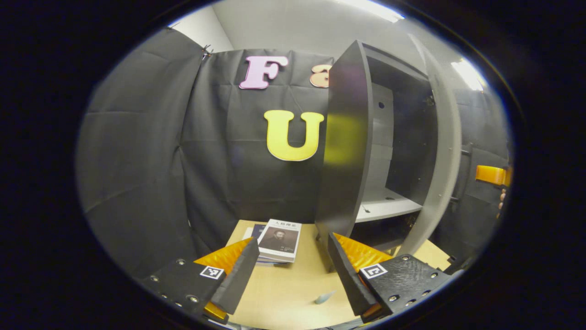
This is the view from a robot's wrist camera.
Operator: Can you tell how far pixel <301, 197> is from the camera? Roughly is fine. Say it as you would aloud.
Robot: Eighty-seven centimetres
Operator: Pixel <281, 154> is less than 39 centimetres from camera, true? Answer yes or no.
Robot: No
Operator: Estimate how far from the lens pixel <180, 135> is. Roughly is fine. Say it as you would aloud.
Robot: Seventy centimetres
